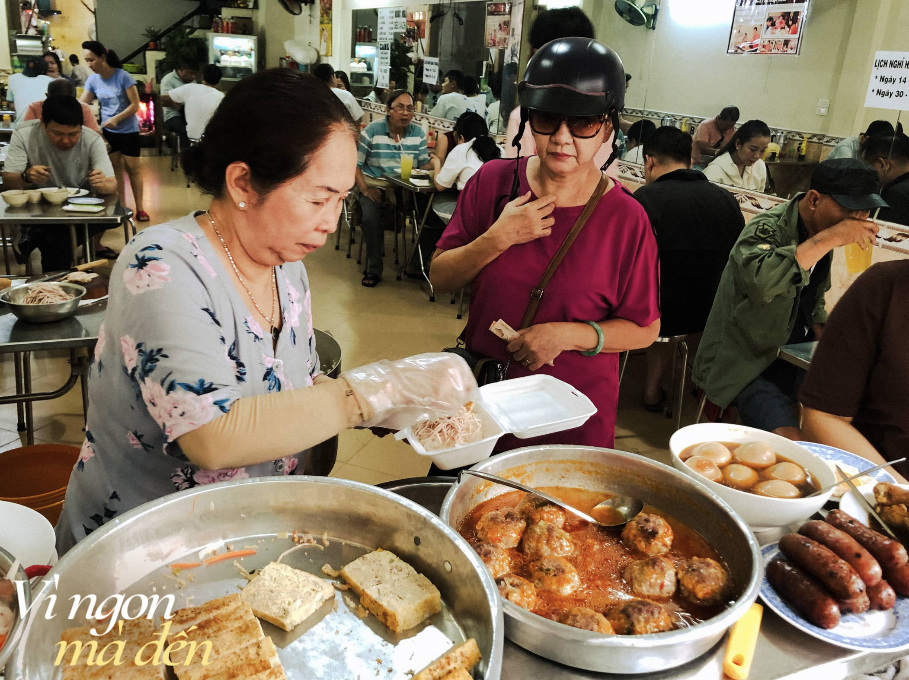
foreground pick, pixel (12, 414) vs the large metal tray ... The large metal tray.
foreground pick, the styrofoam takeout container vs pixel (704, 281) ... The styrofoam takeout container.
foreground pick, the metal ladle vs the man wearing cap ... The metal ladle.
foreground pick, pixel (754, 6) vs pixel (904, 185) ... Pixel (904, 185).
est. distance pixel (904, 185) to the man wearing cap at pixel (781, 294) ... 0.8 m.
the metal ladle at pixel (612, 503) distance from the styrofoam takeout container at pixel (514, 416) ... 0.2 m.
